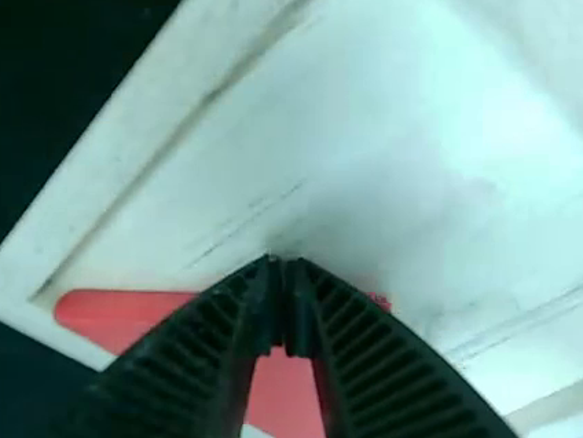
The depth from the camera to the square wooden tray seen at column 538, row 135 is 100 mm.
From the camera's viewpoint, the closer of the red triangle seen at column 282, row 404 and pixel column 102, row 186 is pixel column 102, row 186.
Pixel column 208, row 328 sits 108 mm from the camera.
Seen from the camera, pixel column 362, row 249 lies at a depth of 121 mm.
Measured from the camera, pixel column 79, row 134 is 112 mm away.
